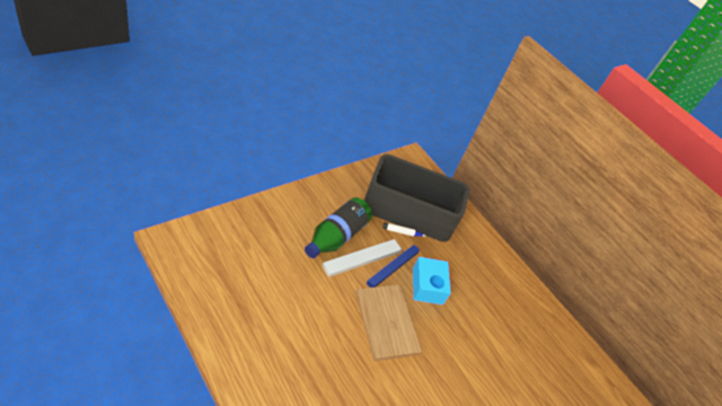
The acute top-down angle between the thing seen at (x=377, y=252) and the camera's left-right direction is 30 deg.
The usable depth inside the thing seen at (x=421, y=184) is 8.1 centimetres.
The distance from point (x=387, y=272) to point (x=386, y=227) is 12.1 centimetres.
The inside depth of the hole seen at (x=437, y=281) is 2.9 centimetres.
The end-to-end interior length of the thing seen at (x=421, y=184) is 19.6 centimetres.
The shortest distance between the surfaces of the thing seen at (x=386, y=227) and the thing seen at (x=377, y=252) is 2.7 centimetres.
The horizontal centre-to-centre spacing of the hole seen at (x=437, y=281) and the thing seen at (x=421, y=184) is 22.1 centimetres.
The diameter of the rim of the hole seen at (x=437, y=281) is 3.2 centimetres.
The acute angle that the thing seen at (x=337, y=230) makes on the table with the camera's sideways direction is 52 deg.
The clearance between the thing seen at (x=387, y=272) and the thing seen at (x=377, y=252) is 0.8 centimetres.
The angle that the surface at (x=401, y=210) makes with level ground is 90 deg.
